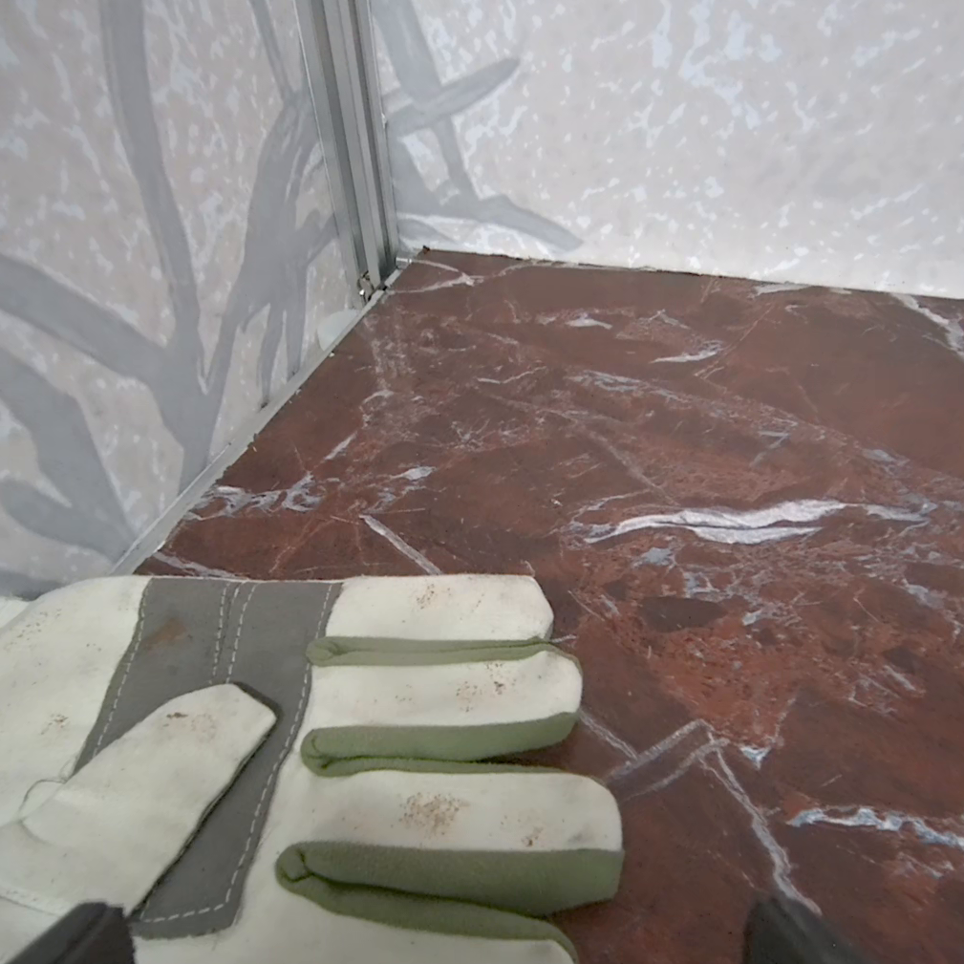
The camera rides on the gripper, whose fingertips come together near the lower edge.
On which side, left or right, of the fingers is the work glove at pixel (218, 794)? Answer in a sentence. It's left for the work glove at pixel (218, 794).
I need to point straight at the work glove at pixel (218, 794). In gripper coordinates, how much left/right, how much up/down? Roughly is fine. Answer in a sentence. Move the gripper 0.06m to the left and 0.05m down.
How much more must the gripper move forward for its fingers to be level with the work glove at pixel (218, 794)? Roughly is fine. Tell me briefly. 0.08m along the approach axis.
